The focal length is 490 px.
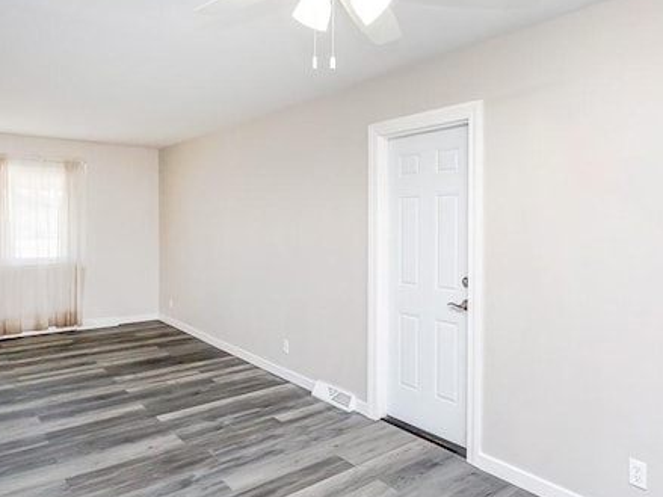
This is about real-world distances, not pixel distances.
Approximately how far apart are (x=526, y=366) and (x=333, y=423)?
1564mm

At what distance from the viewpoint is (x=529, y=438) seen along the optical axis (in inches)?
101

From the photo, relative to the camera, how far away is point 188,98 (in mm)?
4370

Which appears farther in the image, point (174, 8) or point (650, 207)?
point (174, 8)

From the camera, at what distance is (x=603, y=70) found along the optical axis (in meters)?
2.23

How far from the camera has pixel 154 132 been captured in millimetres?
5982

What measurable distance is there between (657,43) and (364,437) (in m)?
2.81

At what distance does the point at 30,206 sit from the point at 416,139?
524 cm

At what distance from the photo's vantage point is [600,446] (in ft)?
7.39

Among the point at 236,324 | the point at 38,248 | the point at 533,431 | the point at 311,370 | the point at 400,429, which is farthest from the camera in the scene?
the point at 38,248

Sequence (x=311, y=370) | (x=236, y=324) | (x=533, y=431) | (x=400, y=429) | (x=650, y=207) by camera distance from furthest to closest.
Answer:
(x=236, y=324)
(x=311, y=370)
(x=400, y=429)
(x=533, y=431)
(x=650, y=207)

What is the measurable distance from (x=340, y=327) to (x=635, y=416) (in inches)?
89.4

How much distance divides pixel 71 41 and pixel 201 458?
260 centimetres

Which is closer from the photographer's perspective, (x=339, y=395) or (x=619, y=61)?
(x=619, y=61)

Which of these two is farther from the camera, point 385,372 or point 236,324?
point 236,324

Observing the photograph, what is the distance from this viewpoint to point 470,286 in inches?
112

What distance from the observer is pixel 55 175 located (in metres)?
6.57

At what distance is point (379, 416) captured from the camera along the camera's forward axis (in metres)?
3.60

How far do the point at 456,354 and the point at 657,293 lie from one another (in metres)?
1.35

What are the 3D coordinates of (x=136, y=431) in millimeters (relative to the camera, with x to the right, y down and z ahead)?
(-1320, 1257, 3549)

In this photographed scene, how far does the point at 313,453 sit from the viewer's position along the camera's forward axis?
3.11 meters

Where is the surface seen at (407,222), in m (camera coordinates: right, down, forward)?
(0.54, -0.18, 3.45)

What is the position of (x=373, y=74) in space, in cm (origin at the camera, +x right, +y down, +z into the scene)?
(31, -123, 348)
